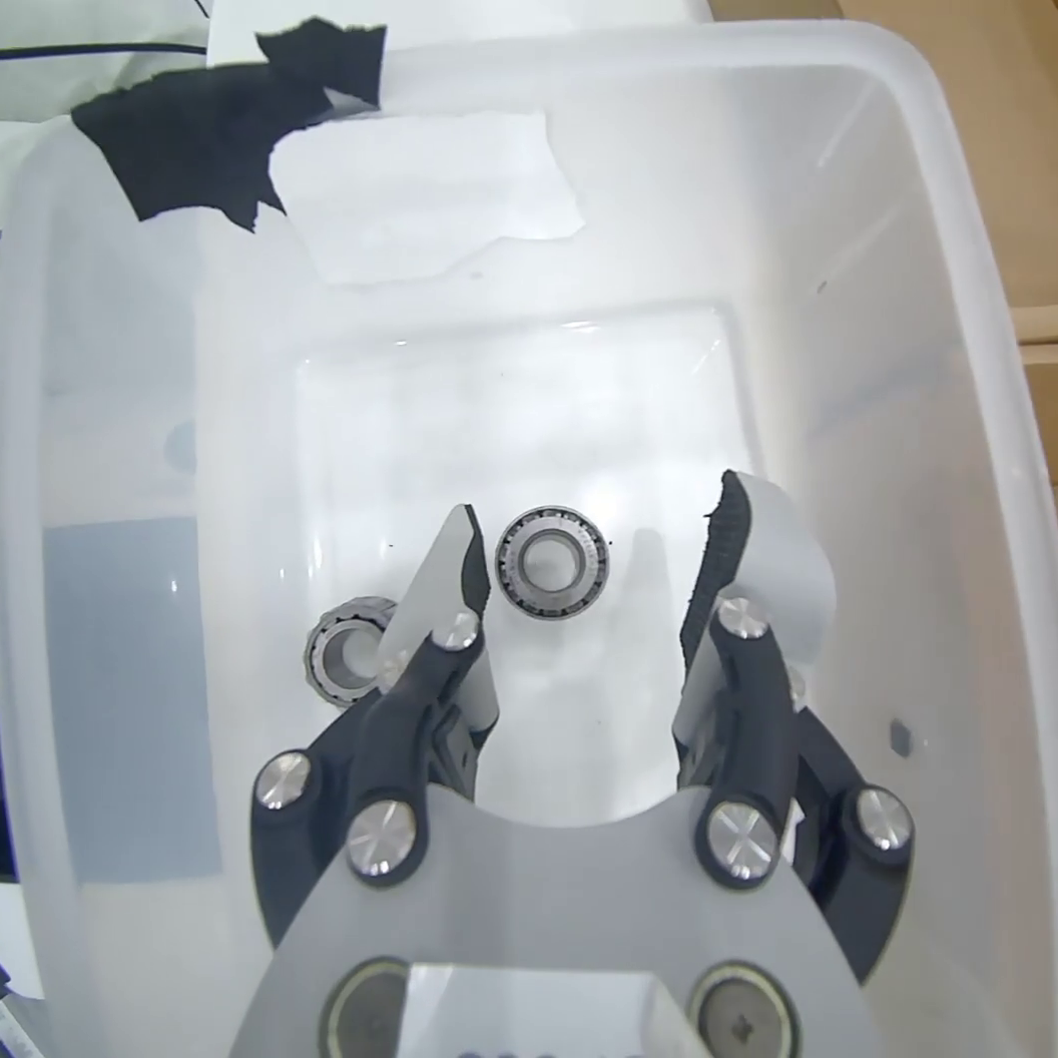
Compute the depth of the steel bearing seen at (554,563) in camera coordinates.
Close to 17.1 cm.

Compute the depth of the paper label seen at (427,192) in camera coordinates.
Close to 11.4 cm.

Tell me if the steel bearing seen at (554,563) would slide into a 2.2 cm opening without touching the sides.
Nope

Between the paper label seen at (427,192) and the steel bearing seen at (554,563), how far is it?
Somewhere around 11.5 cm.

